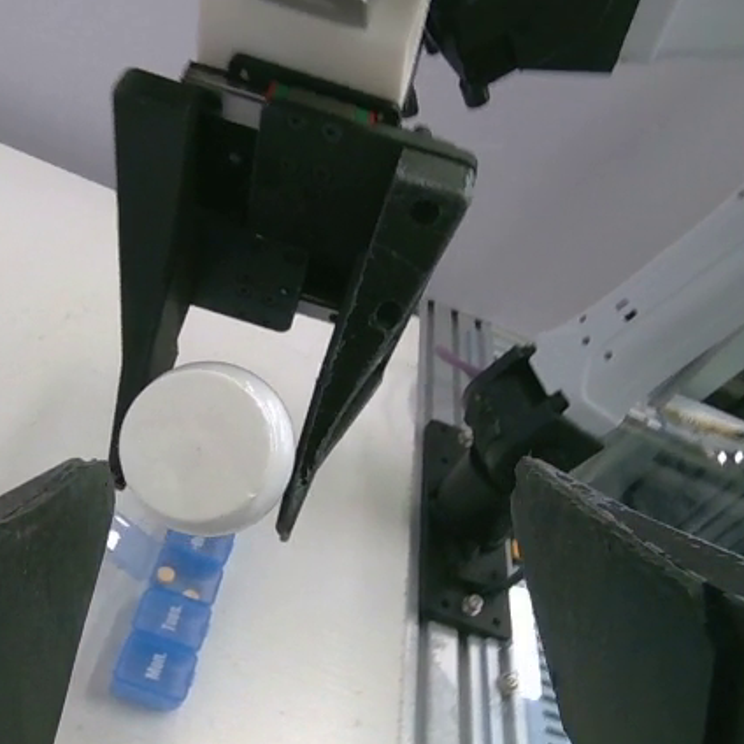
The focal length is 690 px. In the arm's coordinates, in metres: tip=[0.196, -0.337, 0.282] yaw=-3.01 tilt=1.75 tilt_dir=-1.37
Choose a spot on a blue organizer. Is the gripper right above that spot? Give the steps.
Blue organizer: at (153, 674)
Going straight down, the gripper lands: below the picture
Gap right in the picture ≈ 0.001 m
Gap up in the picture ≈ 0.071 m
Picture right, in the arm's axes = (cos(yaw), sin(yaw)) = (cos(-3.01), sin(-3.01)) = (-0.991, -0.131)
Picture up, in the arm's axes = (-sin(yaw), cos(yaw)) = (0.131, -0.991)
Move = gap right * picture right + gap up * picture up = 0.001 * (-0.991, -0.131) + 0.071 * (0.131, -0.991) = (0.008, -0.070) m
Goal = tip + move = (0.196, -0.337) + (0.008, -0.070) = (0.204, -0.407) m
Distance to move = sqrt(0.008^2 + (-0.070)^2) = 0.070 m
Lined up (within 0.02 m)? 0.070 >= 0.02, so no
